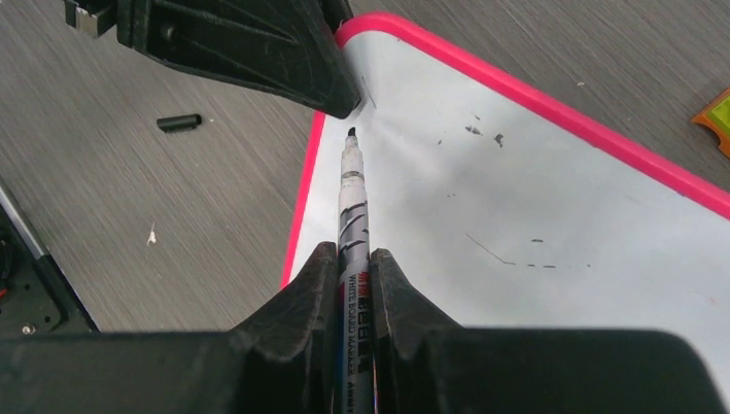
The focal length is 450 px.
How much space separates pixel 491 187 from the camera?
179 millimetres

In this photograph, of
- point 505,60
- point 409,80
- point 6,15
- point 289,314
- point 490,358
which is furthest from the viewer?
point 6,15

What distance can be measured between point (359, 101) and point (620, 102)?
29.0 cm

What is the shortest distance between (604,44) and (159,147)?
0.420 meters

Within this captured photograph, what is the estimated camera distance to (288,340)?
75 millimetres

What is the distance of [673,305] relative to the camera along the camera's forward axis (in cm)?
16.5

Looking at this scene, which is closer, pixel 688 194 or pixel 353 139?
pixel 688 194

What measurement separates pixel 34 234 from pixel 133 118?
159mm

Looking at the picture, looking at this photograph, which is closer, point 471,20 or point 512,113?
point 512,113

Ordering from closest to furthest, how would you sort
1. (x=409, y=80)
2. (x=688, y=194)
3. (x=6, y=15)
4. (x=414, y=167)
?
(x=688, y=194) < (x=409, y=80) < (x=414, y=167) < (x=6, y=15)

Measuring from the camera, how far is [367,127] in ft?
0.635

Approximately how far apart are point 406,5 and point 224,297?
0.318 m

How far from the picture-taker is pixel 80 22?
0.139 meters

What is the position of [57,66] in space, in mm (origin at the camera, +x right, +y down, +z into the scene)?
(-325, -148, 463)

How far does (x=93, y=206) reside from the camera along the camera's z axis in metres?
0.445

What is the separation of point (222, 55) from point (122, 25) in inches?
1.33

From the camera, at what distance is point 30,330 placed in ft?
1.416

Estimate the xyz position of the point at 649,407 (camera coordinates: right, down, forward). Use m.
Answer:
(0.020, 0.014, 0.031)

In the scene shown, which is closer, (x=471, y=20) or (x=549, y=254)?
(x=549, y=254)

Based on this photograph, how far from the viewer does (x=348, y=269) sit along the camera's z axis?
0.426 ft

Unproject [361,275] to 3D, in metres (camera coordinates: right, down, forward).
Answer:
(-0.001, 0.020, 0.128)

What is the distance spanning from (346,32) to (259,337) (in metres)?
0.131

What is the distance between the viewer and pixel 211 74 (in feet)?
0.548
